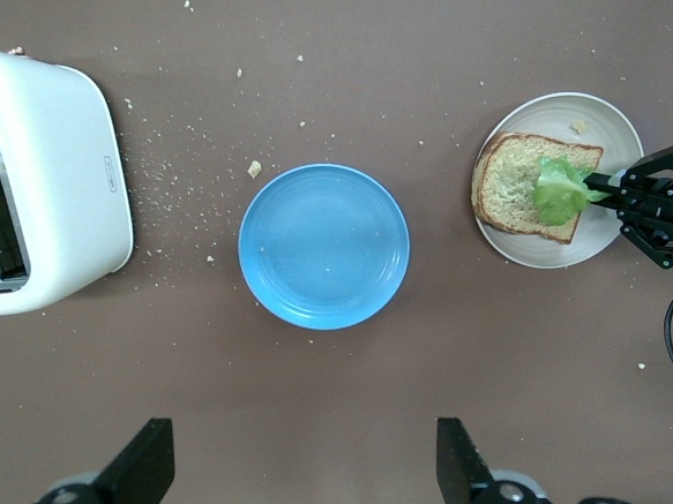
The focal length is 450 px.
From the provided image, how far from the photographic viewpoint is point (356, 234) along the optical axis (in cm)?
53.3

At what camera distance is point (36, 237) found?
37.0 cm

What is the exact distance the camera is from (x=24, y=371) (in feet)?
1.89

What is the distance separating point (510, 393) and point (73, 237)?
1.799 ft

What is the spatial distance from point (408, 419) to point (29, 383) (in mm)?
505

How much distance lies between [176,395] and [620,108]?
0.65 meters

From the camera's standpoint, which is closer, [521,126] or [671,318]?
[521,126]

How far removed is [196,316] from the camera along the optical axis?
561 mm

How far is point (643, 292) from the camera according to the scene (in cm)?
56.1

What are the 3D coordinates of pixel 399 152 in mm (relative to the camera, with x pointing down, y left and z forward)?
(-114, -73, 516)

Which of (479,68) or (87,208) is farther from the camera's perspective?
(479,68)

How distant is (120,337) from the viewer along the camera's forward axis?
56.6 centimetres

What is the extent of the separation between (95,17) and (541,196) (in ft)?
1.69

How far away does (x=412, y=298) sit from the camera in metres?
0.56

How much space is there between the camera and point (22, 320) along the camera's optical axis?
558mm

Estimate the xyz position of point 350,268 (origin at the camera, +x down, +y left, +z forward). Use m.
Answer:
(0.020, -0.017, 0.543)

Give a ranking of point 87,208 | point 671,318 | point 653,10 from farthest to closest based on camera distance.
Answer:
point 671,318, point 653,10, point 87,208

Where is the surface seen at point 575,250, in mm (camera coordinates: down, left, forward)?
(-1, -286, 533)

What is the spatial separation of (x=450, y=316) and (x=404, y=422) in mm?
163

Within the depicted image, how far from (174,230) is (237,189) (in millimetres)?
91

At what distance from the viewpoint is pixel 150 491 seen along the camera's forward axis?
0.13 m

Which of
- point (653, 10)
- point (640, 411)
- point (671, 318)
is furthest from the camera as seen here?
point (640, 411)

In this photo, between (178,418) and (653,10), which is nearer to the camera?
(653,10)
